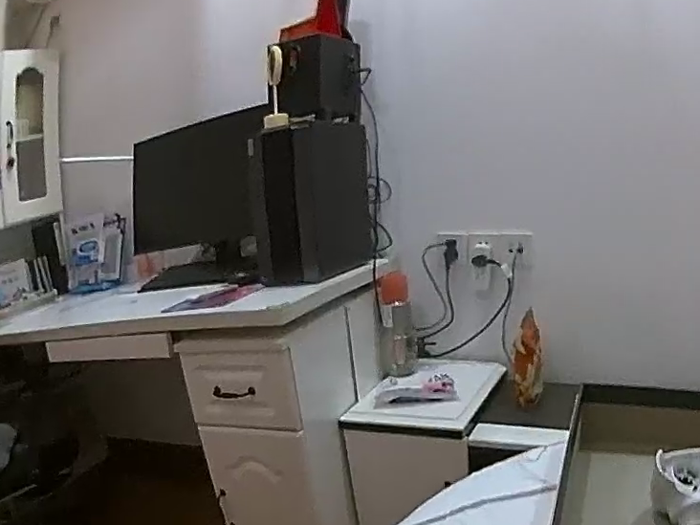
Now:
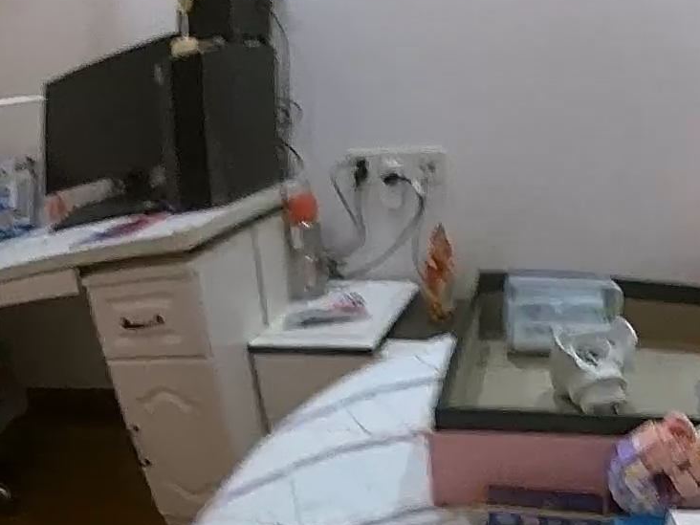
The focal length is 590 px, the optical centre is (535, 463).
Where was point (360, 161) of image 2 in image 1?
[450, 241]
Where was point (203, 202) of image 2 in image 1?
[295, 277]
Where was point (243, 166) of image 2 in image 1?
[335, 245]
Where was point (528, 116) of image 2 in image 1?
[613, 202]
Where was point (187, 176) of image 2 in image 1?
[280, 250]
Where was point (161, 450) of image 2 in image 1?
[246, 516]
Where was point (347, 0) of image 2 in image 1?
[433, 80]
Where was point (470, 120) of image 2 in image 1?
[556, 206]
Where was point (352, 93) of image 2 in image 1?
[440, 174]
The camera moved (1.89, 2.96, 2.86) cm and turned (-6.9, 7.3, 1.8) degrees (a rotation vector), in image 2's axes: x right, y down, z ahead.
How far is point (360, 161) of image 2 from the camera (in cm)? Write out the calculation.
Match in image 1: (450, 241)
Lens distortion: too large to triangulate
Estimated depth: about 128.5 cm
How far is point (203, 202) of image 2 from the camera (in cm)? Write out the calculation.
Match in image 1: (295, 277)
Lens distortion: too large to triangulate
Estimated depth: about 102.9 cm
